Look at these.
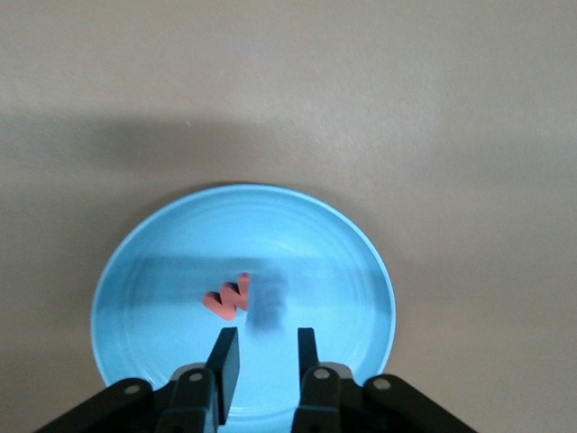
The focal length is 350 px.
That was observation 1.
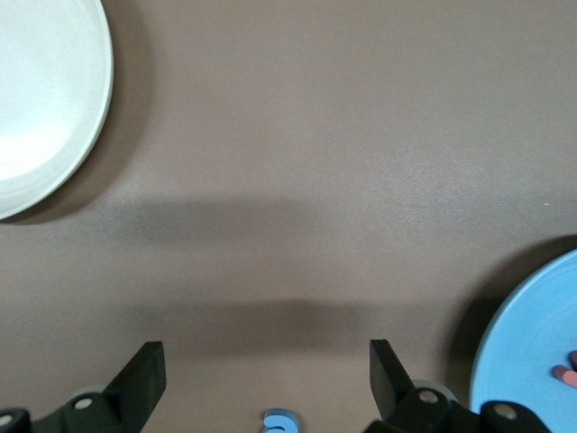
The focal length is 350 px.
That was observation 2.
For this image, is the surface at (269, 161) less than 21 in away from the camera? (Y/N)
Y
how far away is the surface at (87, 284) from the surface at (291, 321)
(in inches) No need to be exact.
6 in
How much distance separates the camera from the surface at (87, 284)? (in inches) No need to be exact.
9 in
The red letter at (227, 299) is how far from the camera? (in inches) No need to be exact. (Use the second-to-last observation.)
9 in
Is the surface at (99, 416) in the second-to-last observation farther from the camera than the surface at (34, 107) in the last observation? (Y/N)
N
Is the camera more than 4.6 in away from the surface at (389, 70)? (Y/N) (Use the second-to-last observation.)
Y
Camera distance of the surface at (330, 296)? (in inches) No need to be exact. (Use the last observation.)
9 in
